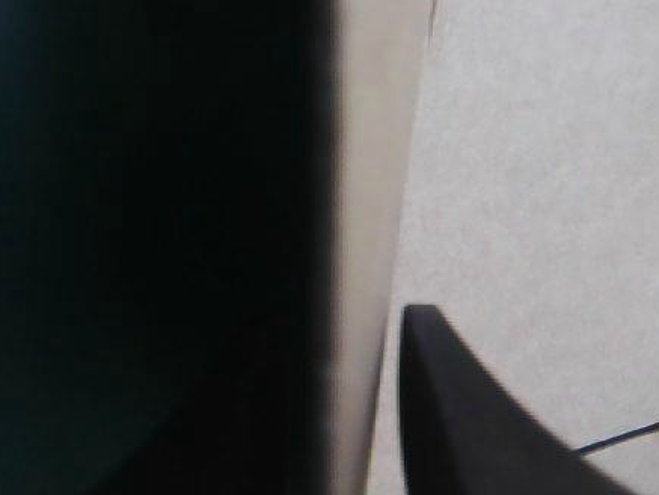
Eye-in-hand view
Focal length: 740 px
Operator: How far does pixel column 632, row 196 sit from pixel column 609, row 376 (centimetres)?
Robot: 5.9cm
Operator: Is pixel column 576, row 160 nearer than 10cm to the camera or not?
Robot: nope
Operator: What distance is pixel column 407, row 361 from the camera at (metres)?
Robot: 0.101m
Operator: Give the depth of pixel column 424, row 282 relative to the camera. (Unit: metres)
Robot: 0.176m
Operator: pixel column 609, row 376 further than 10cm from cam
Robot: yep
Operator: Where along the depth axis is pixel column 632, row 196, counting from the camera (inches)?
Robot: 8.0in
